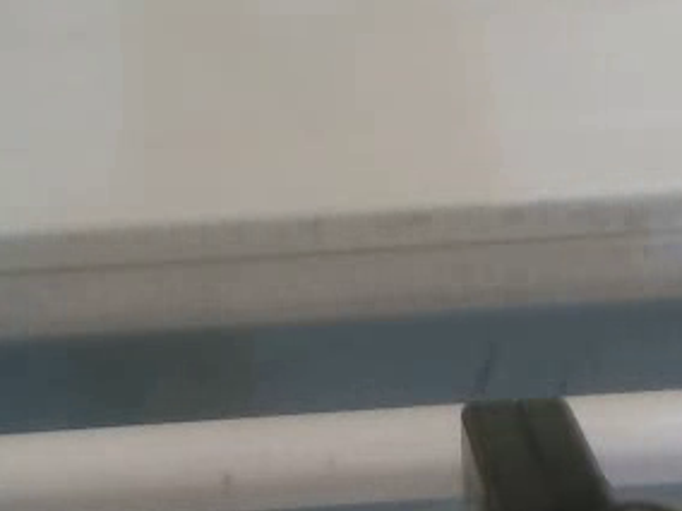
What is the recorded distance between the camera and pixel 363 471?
31.0 centimetres

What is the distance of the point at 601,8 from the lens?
0.346 meters

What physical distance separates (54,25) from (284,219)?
0.075m

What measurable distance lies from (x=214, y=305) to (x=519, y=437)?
7.11 inches

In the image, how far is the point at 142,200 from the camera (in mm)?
317

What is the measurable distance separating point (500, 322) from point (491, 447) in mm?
196

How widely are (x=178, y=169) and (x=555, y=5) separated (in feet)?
0.323

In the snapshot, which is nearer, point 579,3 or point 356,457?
point 356,457

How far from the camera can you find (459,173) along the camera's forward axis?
0.324 m

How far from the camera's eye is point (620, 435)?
31.5 cm

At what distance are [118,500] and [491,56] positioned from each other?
0.433ft

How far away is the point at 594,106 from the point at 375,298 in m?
0.067

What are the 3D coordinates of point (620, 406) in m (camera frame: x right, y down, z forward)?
(0.060, 0.033, 0.318)

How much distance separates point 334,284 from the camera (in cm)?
33.9

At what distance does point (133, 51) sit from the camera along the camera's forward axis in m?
0.336

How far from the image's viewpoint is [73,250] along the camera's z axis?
0.319 m

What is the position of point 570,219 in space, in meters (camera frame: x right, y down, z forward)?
(0.051, -0.008, 0.329)

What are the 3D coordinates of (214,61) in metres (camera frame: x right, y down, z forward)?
(-0.029, -0.045, 0.336)

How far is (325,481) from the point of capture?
310 millimetres
